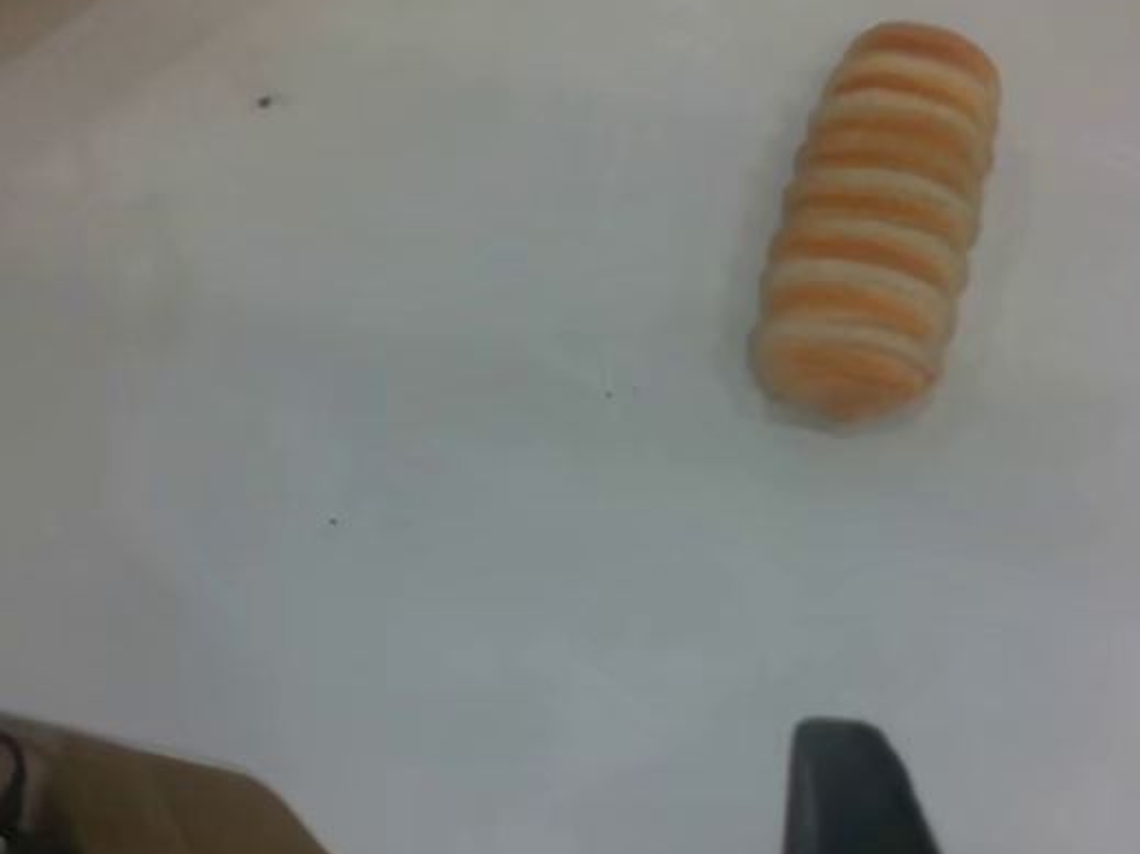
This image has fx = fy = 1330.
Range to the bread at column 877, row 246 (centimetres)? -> It's about 42.6 cm away.
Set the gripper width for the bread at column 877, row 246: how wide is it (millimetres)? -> Somewhere near 64 mm.
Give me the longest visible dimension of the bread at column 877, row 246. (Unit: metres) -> That's around 0.142 m.
